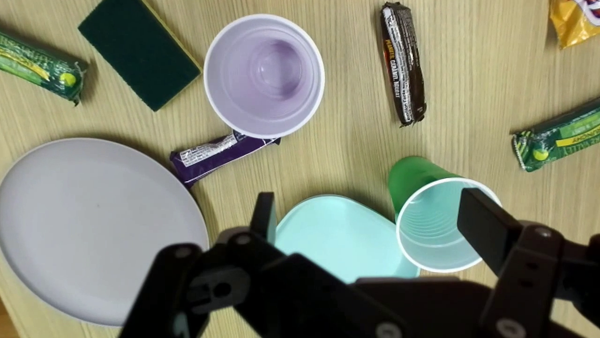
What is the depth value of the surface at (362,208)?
The camera is 41 cm from the surface at (362,208).

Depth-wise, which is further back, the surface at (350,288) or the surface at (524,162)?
That's the surface at (524,162).

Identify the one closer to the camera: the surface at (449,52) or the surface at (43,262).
It's the surface at (449,52).

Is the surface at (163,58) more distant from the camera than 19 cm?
Yes.

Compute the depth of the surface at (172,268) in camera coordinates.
I'd estimate 10 cm.

